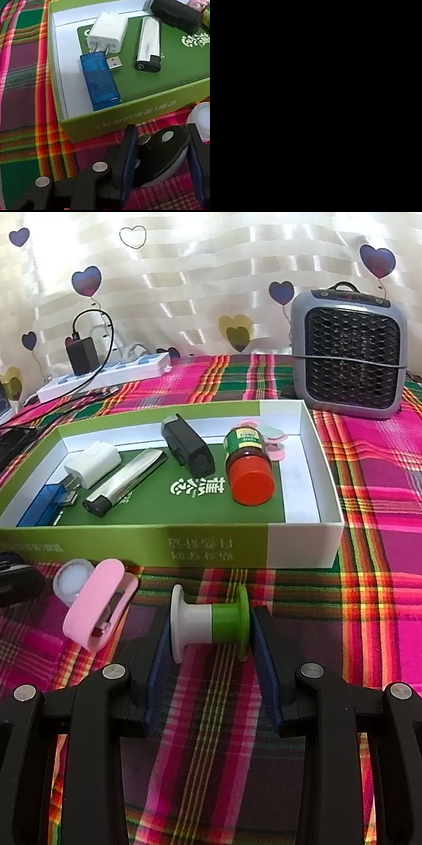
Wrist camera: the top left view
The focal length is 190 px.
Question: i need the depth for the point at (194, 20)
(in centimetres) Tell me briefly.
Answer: The distance between the lens and the point at (194, 20) is 17.3 centimetres.

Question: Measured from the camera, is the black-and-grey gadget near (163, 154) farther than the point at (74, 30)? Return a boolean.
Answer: false

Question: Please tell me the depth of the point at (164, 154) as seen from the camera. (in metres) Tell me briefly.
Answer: The point at (164, 154) sits 0.095 metres from the camera.

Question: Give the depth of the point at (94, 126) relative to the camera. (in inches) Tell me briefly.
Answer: In camera coordinates, the point at (94, 126) has a depth of 4.9 inches.

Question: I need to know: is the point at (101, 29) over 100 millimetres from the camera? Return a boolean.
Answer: true

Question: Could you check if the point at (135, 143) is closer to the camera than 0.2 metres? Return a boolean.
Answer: true

